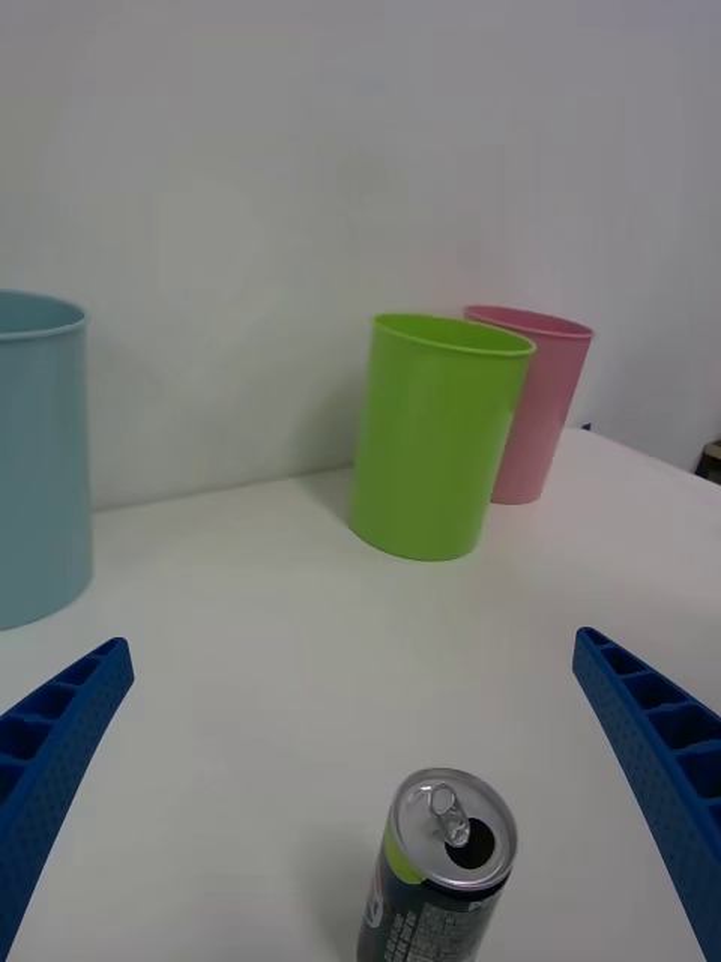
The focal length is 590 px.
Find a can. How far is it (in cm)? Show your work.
Position in the image: (437, 880)
Opposite edges: (377, 858), (502, 889)
Span in pixels = sqrt((502 - 377)^2 + (889 - 858)^2) = 129 px
Physical span: about 5.2 cm
Depth = focal length * physical span / span in pixels = 590 * 5.2 / 129 = 23.8 cm
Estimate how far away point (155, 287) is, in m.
0.560
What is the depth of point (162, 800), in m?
0.341
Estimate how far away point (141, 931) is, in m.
0.280
